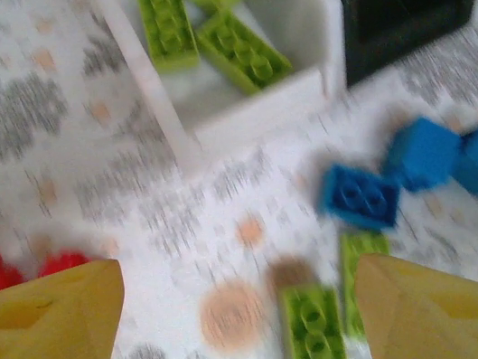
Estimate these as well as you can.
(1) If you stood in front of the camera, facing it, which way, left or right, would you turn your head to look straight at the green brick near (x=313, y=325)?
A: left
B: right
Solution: A: left
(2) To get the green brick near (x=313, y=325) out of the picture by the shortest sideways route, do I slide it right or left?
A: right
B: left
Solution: A: right
